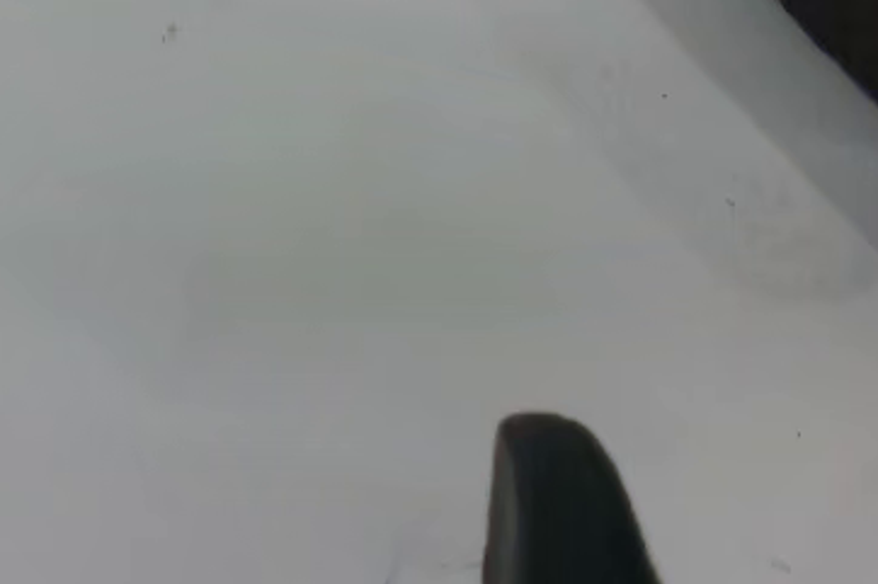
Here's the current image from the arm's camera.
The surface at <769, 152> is 0 mm above the work surface.
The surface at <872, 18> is 43 mm above the work surface.
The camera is 423 mm above the work surface.
